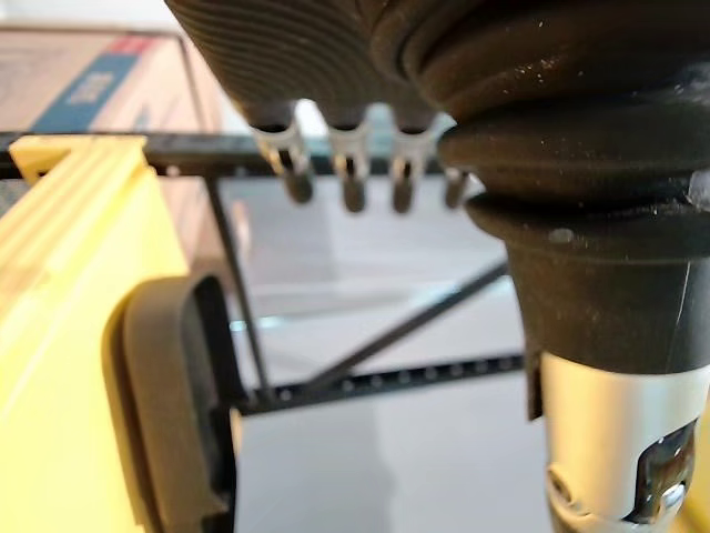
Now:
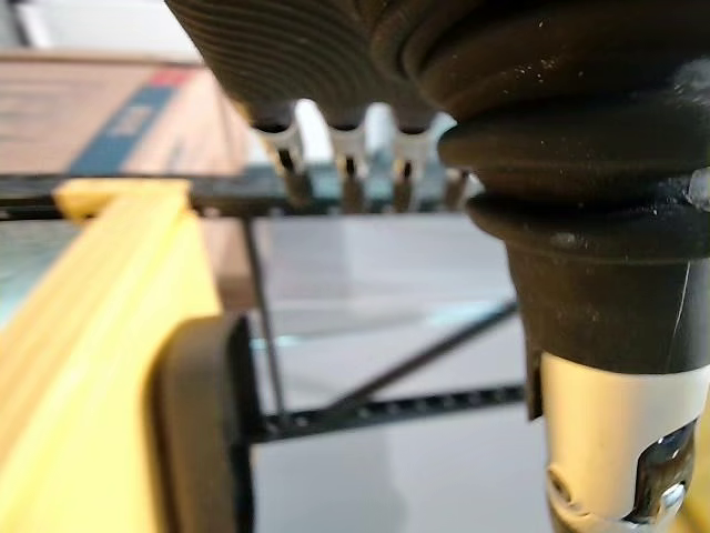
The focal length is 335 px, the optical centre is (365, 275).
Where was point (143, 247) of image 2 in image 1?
[96, 197]
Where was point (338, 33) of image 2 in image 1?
on the gripper
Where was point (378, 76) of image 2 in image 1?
on the gripper
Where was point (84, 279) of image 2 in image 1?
[31, 226]
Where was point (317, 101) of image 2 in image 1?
on the gripper
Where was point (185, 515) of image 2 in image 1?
[155, 470]
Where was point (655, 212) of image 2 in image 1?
on the gripper
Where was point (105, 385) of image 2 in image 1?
[56, 331]
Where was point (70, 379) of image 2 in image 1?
[13, 317]
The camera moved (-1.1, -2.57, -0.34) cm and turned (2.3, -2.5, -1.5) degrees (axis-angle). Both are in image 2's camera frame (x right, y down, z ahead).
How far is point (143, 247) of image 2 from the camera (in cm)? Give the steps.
In image 1: (96, 197)
Lens distortion: small
Without the rotation = (96, 197) rotated by (-2.3, 2.5, 1.5) degrees = (123, 207)
Disparity in y = 207 - 247 = -40 px
Pixels from centre = 207 - 275 = -68 px
Depth = (focal length × move down - pixels from centre × move ahead) / disparity = (335 × (-2.57) - (-68) × (-0.34)) / (-40) = (-860.95 - 23.12) / (-40) = -884.07 / (-40) = 22.1 cm
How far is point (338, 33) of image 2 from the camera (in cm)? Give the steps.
In image 1: it moves with the camera, so can't triangulate
Estimated depth ≈ 6.2 cm
